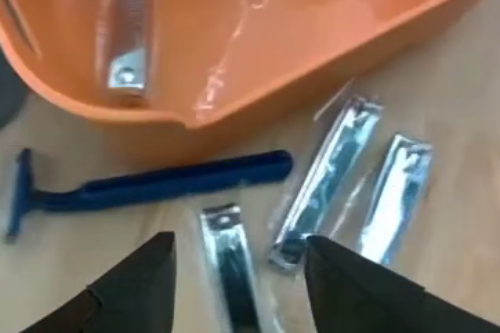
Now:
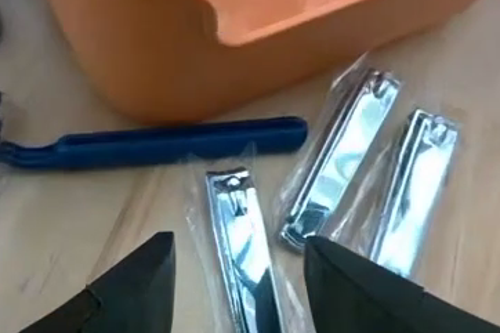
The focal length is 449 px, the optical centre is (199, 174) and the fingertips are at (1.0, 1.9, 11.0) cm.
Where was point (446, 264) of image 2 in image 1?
[417, 279]
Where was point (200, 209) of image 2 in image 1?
[198, 241]
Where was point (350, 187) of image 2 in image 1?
[330, 213]
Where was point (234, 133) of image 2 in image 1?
[227, 171]
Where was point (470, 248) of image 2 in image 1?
[442, 261]
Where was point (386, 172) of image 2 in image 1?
[365, 196]
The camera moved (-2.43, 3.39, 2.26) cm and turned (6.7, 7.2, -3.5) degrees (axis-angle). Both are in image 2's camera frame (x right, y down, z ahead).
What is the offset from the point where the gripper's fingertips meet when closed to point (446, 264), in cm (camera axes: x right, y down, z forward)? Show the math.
Match in image 1: (417, 279)
Lens distortion: small
Without the rotation = (417, 279) rotated by (-6.7, -7.2, 3.5) degrees = (349, 341)
Disparity in x = 349 - 446 = -97 px
Pixels from centre = 349 - 199 = 150 px
Depth = (focal length · move right - pixels from centre · move ahead) / disparity = (449 · (-2.43) - 150 · 2.26) / (-97) = (-1091.07 - 339) / (-97) = -1430.07 / (-97) = 14.7 cm
Right of the camera = (x - centre x) · depth / focal length = (446 - 199) · 14.7 / 449 = 8.1 cm
Down from the camera = (y - centre y) · depth / focal length = (264 - 174) · 14.7 / 449 = 2.9 cm
Offset = (right, down, depth) - fingertips = (8.1, 2.9, 14.7) - (1.0, 1.9, 11.0) = (7.1, 1.0, 3.7) cm
Would closing now pinch that exact spot? no
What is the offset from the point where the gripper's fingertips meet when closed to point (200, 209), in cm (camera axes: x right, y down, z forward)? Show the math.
Match in image 1: (198, 241)
Lens distortion: small
Without the rotation = (198, 241) rotated by (-6.7, -7.2, 3.5) degrees = (135, 295)
Disparity in y = 295 - 209 = 86 px
Pixels from centre = 295 - 174 = 121 px
Depth = (focal length · move down - pixels from centre · move ahead) / disparity = (449 · 3.39 - 121 · 2.26) / 86 = (1522.11 - 273.46) / 86 = 1248.65 / 86 = 14.5 cm
Right of the camera = (x - centre x) · depth / focal length = (200 - 199) · 14.5 / 449 = 0.0 cm
Down from the camera = (y - centre y) · depth / focal length = (209 - 174) · 14.5 / 449 = 1.1 cm
Offset = (right, down, depth) - fingertips = (0.0, 1.1, 14.5) - (1.0, 1.9, 11.0) = (-1.0, -0.8, 3.5) cm
Would closing now pinch that exact spot? no
